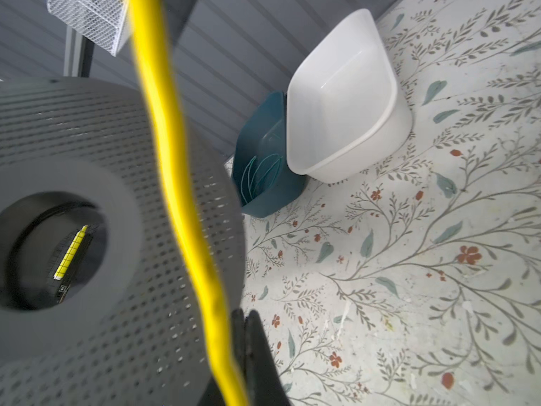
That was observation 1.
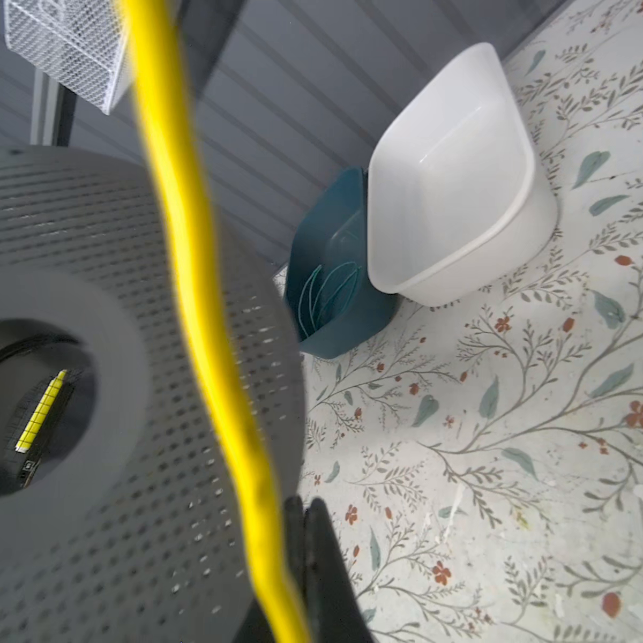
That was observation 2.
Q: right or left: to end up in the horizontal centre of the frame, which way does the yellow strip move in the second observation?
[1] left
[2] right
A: 2
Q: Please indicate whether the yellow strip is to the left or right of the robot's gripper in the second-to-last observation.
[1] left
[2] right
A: 1
